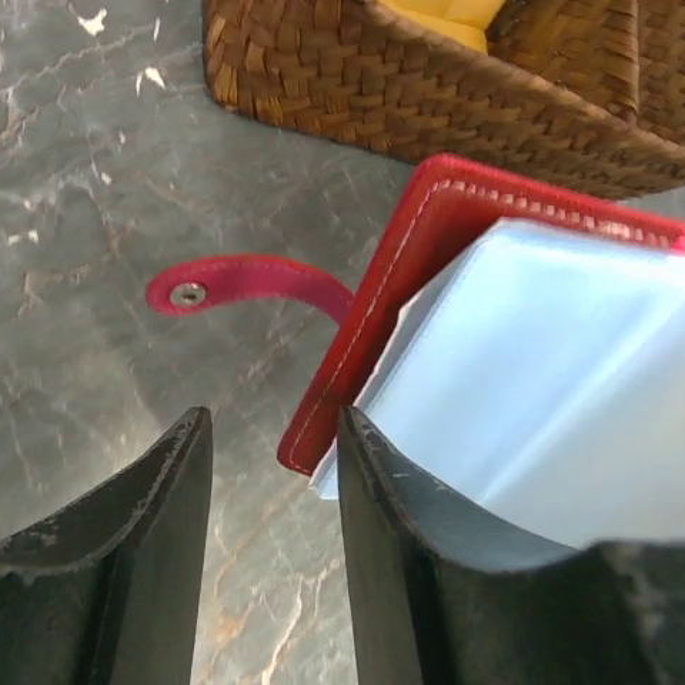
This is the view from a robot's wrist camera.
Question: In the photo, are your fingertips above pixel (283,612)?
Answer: Yes.

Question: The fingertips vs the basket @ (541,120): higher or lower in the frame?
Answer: Lower.

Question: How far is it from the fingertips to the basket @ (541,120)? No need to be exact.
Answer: ~17 cm.

